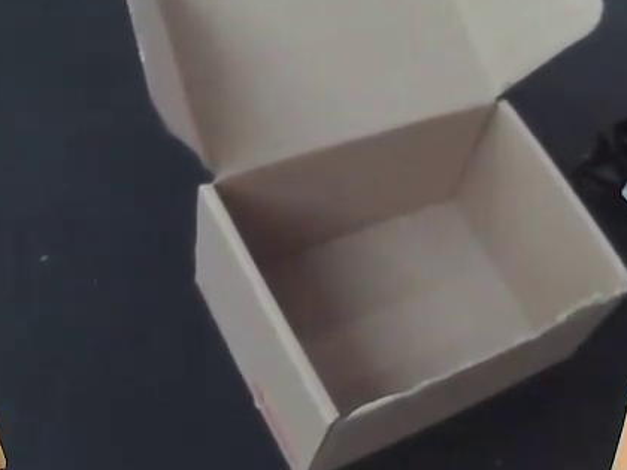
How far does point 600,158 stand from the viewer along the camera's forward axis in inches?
20.79

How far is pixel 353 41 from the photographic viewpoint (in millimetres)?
408

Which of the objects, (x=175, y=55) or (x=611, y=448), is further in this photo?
(x=611, y=448)

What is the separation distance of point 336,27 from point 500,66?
89 mm

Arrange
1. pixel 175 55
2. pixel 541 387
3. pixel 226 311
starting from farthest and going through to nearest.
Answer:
pixel 541 387
pixel 226 311
pixel 175 55

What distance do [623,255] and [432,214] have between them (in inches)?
5.27

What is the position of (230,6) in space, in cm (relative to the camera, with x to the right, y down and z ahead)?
(-4.1, -11.3, 39.2)

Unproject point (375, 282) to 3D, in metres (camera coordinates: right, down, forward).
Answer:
(0.035, 0.027, 0.462)

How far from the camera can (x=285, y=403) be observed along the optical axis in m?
0.360

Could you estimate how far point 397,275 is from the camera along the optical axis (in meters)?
0.467

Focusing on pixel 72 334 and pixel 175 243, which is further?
pixel 175 243

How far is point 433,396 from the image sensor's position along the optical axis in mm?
353

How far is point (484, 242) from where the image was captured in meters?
0.486

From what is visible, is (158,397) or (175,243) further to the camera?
(175,243)

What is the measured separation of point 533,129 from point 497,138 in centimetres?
13.0

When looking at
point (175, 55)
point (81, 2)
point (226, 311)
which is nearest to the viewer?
point (175, 55)

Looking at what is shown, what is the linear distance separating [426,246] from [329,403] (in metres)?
0.182

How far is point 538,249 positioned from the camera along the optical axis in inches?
17.24

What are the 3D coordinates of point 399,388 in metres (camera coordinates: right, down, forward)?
(0.045, 0.081, 0.427)

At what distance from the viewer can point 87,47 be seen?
1.763ft

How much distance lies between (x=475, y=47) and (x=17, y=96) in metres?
0.292

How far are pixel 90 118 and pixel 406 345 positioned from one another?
241 mm

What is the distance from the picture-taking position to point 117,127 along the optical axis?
50.0cm
